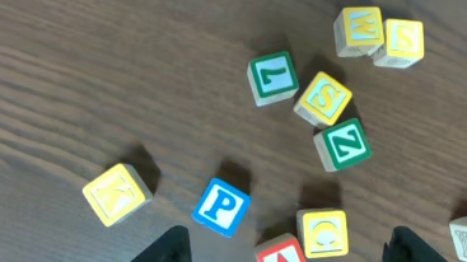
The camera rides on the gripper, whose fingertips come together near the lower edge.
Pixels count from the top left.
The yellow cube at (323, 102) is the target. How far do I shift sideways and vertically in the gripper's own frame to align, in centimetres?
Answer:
2.8 centimetres to the right and 5.8 centimetres down
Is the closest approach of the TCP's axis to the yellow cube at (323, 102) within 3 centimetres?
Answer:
no
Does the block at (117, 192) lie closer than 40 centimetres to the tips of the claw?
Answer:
yes
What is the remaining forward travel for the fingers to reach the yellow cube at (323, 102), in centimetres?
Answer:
~19.9 centimetres
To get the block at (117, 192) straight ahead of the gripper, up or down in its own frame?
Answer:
down
